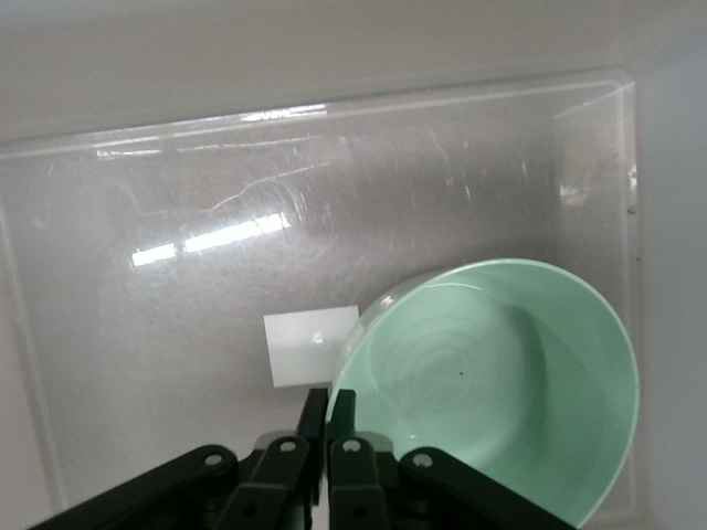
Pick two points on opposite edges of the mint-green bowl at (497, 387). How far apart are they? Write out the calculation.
Physical size: about 10.2 cm
Edges: (371, 319), (635, 425)
Size in the image = sqrt((635 - 371)^2 + (425 - 319)^2) = 284 px
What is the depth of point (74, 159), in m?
0.192
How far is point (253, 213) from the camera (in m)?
0.196
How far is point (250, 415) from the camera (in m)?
0.210
